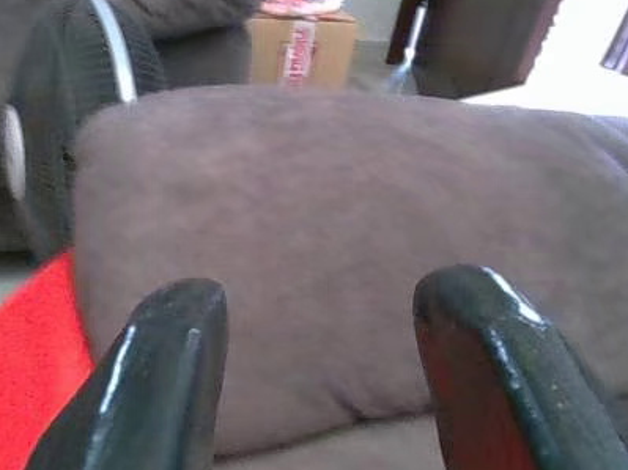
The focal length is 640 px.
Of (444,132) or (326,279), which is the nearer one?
(326,279)

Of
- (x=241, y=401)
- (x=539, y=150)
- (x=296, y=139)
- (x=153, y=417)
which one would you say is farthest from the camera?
(x=539, y=150)

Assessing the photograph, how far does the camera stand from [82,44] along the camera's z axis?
24.69 inches

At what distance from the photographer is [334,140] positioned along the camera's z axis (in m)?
0.458

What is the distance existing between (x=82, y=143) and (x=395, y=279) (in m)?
0.249

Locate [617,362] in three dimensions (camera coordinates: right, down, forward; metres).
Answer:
(0.232, 0.098, 0.498)

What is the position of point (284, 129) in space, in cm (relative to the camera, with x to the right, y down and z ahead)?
(-2.2, -7.5, 45.4)

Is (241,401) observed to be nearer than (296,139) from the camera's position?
Yes

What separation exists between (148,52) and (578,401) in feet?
2.171

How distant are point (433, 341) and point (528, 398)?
0.096 feet

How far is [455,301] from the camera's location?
3.40 inches

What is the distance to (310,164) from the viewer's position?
438 mm

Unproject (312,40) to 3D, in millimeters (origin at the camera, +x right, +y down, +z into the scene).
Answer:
(-4, -358, 1175)

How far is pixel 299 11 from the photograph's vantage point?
1143 millimetres

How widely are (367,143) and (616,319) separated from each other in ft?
0.773

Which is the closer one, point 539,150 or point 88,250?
point 88,250

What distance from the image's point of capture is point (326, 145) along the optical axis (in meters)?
0.452

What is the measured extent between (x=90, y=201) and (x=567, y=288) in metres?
0.350

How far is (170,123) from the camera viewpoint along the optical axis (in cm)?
44.4

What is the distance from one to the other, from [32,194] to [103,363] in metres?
0.668

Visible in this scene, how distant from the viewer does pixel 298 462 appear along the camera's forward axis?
402 mm

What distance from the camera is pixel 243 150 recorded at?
431mm

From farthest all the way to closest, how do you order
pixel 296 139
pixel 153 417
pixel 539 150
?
pixel 539 150
pixel 296 139
pixel 153 417
